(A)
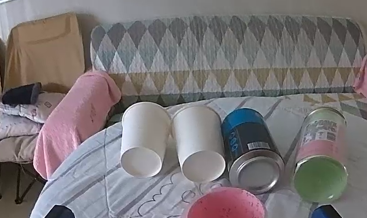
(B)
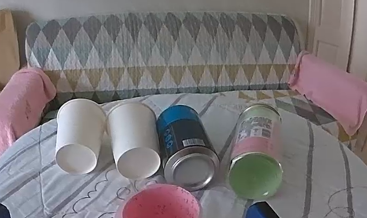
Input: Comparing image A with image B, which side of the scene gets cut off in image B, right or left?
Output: left
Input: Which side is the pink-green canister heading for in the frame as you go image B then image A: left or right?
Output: right
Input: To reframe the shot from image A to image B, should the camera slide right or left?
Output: right
